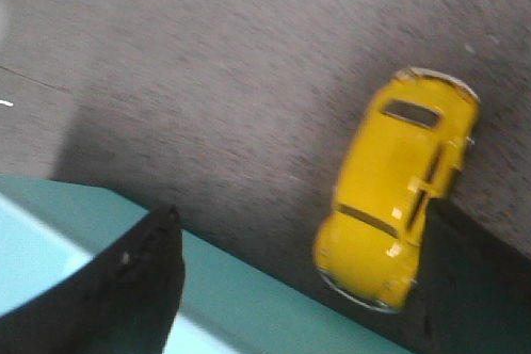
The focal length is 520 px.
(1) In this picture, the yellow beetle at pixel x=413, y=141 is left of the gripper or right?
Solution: right
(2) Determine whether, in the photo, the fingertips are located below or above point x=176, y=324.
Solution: above
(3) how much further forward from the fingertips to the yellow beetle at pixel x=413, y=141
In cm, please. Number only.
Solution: 10.3
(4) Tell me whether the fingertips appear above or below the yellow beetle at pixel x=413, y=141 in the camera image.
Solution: below
